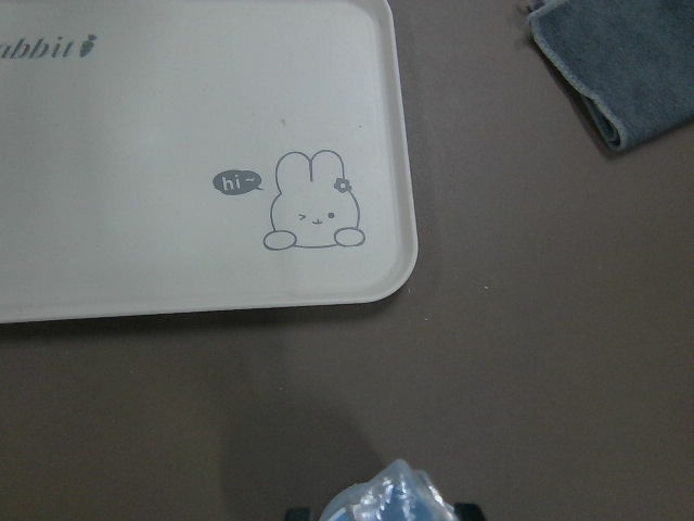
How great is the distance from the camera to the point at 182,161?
0.303 m

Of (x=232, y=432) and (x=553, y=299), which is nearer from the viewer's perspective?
(x=232, y=432)

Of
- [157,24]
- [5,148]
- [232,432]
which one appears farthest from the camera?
[157,24]

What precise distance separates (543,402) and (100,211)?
0.277 metres

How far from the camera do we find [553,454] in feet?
0.922

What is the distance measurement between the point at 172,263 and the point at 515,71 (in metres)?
0.255

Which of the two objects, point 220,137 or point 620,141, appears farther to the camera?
point 620,141

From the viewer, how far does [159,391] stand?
270 millimetres

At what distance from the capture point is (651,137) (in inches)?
13.30

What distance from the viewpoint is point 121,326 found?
0.277m

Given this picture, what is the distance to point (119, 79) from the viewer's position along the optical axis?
31.2cm

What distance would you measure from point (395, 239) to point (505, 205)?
0.246ft

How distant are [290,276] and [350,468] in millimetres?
110

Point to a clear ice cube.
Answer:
[393,494]

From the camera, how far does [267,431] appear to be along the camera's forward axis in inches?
10.65

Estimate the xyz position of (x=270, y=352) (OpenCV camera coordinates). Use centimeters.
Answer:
(-4.3, 4.9, 28.1)

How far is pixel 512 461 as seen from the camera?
0.278 metres

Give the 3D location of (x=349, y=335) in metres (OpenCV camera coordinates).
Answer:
(0.001, 0.041, 0.287)
